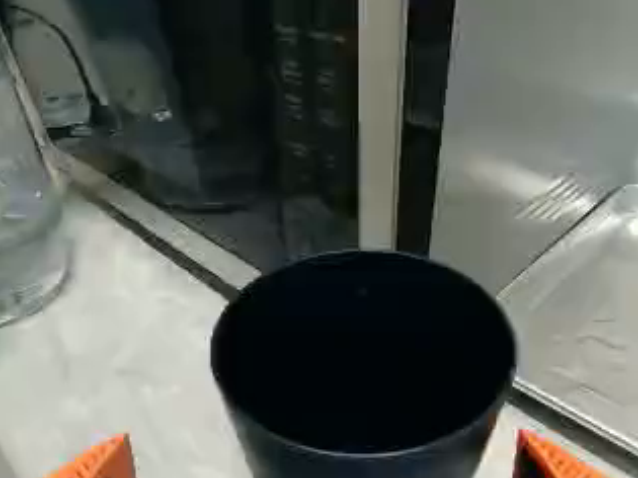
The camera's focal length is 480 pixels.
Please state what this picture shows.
The picture shows a dark, round, open-topped container on a pale surface, with orange gripper tips visible at the lower edges.
The counter at (x=110, y=347) and point (x=144, y=11): which of them is farther from the lens?
The counter at (x=110, y=347)
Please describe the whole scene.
A dark, open-topped container stands on a light-coloured surface between two orange gripper tips. Behind it is an appliance with a glossy dark front and a light-coloured frame, and shiny metallic surfaces are on the right. A clear, transparent vessel is partly visible at the left edge.
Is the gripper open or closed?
The gripper is open.
